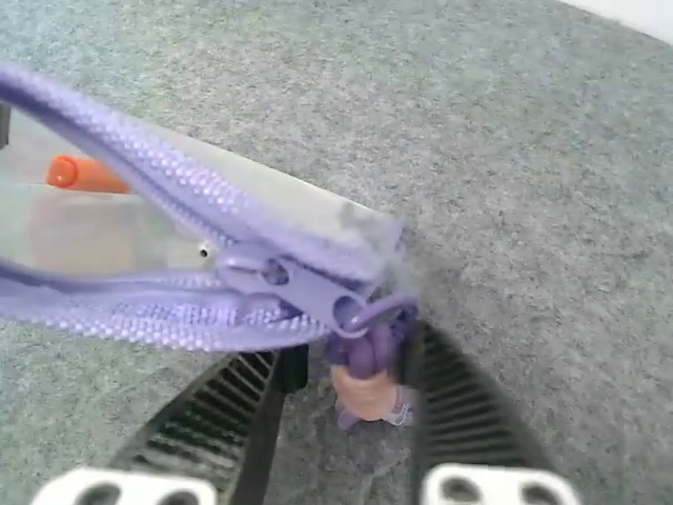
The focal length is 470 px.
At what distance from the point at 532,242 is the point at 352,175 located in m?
0.115

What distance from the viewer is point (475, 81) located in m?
0.340

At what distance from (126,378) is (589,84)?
34.7cm

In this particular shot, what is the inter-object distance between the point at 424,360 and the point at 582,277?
0.181 meters

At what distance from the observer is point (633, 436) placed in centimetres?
21.4

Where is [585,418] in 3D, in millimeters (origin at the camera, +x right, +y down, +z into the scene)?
(110, 76, 219)

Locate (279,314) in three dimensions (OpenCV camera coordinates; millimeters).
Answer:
(-14, 13, 101)

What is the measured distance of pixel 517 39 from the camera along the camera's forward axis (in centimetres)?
36.3

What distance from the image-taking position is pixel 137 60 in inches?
14.71

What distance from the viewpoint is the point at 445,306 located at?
25.2cm

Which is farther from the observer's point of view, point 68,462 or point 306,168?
point 306,168

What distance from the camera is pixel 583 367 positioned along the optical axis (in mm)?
231

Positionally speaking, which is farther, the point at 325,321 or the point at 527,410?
the point at 527,410

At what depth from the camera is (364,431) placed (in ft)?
0.724

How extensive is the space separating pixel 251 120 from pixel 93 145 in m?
0.249

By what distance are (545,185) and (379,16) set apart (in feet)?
0.669

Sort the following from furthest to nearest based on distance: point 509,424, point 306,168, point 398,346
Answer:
point 306,168, point 398,346, point 509,424

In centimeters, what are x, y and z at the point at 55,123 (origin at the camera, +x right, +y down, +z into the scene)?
(-5.8, -2.6, 9.4)

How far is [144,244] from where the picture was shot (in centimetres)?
26.8

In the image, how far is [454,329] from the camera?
0.803 feet

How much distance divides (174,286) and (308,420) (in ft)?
0.487

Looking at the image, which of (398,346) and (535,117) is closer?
(398,346)

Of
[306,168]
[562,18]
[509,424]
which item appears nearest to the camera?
[509,424]
